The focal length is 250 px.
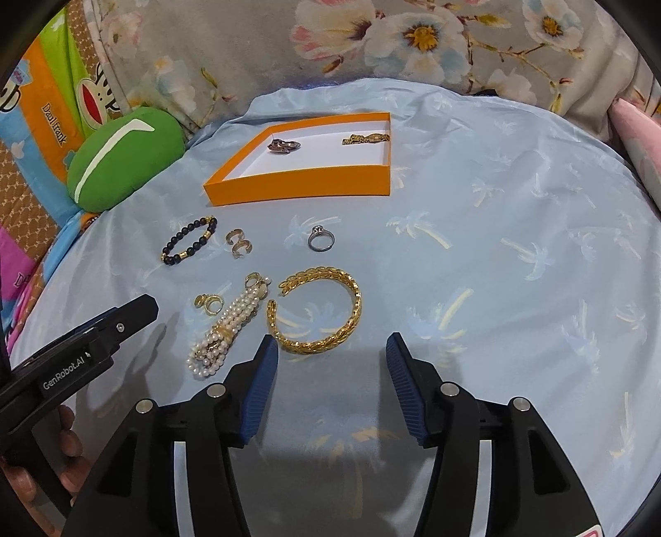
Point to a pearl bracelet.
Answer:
[225, 331]

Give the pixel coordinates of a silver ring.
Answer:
(320, 240)

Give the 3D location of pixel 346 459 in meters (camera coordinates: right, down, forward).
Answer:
(0.006, 0.083, 0.095)

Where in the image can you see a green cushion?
(122,159)

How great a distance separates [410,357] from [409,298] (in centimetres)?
5.9

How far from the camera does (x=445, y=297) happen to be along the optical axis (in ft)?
0.472

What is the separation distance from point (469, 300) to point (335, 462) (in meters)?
0.117

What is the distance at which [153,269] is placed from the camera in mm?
217

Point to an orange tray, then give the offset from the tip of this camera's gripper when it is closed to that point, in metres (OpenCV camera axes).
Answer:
(298,186), offset (-0.034, -0.125, 0.106)

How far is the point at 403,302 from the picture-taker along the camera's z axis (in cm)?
14.8

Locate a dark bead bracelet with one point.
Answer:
[189,241]

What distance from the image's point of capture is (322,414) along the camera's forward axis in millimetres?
112

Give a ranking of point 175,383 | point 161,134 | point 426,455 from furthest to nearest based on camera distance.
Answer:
1. point 161,134
2. point 175,383
3. point 426,455

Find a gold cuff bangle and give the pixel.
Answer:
(318,314)

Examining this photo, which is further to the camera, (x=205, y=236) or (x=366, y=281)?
(x=205, y=236)

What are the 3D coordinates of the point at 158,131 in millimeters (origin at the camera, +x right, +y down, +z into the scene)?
(-433, -365, 450)

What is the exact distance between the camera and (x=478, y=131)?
0.948 ft

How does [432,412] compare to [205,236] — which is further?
[205,236]

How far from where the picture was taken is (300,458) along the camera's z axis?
0.321ft

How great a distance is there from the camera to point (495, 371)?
0.107 meters

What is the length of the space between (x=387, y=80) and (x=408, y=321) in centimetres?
48.2

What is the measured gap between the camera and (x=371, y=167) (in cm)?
20.6

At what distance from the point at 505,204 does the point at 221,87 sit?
2.025 feet
